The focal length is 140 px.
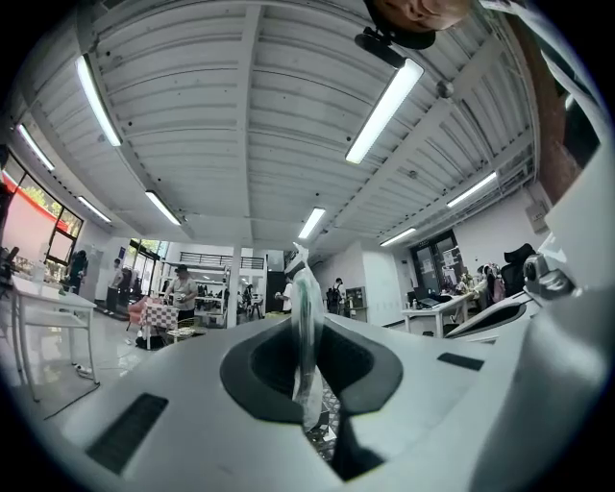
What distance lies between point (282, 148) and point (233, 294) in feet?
11.635

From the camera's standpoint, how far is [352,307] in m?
3.831

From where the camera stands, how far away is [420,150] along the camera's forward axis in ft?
5.082

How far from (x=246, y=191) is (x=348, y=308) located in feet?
12.341

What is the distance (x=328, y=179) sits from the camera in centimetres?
219.7

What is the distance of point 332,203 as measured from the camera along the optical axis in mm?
2793

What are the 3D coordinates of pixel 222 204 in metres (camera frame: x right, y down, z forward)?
(-1.670, -0.794, 2.621)

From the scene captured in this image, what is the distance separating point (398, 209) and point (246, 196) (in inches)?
124.54

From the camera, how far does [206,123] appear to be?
1.185 meters

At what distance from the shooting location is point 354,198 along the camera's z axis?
260.5cm

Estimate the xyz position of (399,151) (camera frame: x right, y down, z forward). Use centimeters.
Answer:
(128.1, -126.3, 156.9)

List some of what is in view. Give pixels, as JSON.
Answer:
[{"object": "thin clear plastic packet", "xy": [304, 287]}]

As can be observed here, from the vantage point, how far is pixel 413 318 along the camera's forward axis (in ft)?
11.403

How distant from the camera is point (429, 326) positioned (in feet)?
8.296

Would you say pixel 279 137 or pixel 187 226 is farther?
pixel 187 226

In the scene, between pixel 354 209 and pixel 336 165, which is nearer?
pixel 336 165

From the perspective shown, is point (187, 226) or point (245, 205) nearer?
point (245, 205)

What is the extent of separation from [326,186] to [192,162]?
216.2cm
